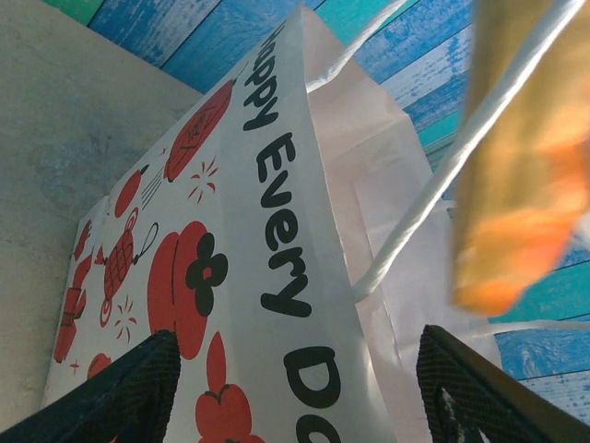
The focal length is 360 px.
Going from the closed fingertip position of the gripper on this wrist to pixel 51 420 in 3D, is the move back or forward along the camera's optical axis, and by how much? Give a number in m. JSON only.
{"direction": "back", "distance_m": 0.041}

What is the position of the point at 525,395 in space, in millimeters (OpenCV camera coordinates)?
(38, 29, 59)

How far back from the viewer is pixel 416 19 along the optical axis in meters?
0.50

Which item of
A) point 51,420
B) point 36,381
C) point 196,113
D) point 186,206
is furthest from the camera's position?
point 36,381

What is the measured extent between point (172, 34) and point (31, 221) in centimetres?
29.5

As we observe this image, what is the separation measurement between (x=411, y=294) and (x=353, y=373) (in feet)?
0.45

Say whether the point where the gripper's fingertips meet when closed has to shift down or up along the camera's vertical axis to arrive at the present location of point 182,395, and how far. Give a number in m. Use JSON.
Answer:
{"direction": "down", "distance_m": 0.030}

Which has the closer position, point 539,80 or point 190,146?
point 539,80

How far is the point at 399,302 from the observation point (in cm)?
21.6

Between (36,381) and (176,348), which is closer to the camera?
(176,348)

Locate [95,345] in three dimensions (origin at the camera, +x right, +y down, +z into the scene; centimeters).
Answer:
(-10.6, 6.5, 18.8)

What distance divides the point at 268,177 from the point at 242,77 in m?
0.07

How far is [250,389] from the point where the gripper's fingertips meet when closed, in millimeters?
27

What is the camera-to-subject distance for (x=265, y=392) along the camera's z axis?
105 mm

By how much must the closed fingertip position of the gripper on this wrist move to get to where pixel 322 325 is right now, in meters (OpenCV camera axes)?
(0.006, -0.005, 0.001)

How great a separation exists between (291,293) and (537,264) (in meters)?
0.08

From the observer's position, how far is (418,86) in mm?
626

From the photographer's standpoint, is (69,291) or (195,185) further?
(69,291)

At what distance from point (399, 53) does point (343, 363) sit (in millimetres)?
569

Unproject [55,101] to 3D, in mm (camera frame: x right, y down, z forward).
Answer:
(-228, -113, 337)

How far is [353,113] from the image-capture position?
22.4 centimetres

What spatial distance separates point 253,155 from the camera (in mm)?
135

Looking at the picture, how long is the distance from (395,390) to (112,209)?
0.22 m

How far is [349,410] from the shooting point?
0.09m

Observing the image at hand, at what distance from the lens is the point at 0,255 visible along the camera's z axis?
257 millimetres

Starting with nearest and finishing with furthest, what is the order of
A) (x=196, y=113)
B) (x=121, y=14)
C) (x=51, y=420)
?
(x=51, y=420) → (x=196, y=113) → (x=121, y=14)

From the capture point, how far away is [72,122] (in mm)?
342
